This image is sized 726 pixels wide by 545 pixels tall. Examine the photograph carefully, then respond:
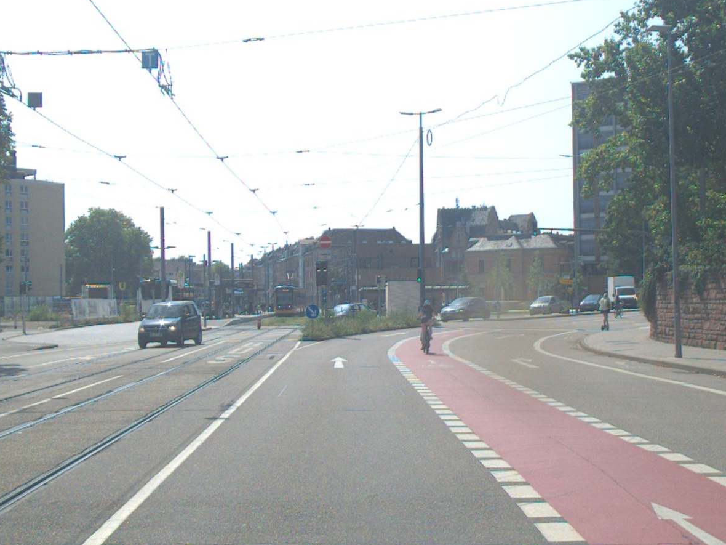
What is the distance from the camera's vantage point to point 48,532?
6684 mm

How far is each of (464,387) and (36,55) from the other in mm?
10237

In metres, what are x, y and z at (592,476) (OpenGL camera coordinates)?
(2.03, -1.71, -8.66)

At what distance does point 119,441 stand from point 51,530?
15.9ft

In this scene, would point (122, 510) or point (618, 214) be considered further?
point (618, 214)

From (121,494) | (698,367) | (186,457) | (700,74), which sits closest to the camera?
(121,494)

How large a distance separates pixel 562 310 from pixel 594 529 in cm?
7251

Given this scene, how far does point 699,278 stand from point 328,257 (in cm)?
1926

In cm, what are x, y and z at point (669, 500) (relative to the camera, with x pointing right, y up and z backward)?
(235, -167, -752)

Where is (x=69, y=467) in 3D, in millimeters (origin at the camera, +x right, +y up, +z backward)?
(-2847, -1801, -9714)

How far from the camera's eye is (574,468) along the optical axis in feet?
29.5

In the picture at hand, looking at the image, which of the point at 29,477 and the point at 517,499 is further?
the point at 29,477

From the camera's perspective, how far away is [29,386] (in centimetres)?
1997

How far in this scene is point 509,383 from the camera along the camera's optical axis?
62.9ft

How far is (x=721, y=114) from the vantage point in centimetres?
2950

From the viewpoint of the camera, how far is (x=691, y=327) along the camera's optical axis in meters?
32.2

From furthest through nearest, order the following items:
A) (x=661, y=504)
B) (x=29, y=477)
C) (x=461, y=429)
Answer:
1. (x=461, y=429)
2. (x=29, y=477)
3. (x=661, y=504)

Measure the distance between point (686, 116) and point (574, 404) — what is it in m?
17.7

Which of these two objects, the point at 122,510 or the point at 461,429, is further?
the point at 461,429

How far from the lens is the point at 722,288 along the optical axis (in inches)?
1155

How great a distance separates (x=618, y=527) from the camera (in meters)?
6.75

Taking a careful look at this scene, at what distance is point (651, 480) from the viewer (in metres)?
8.51

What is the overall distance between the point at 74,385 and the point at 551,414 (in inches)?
410
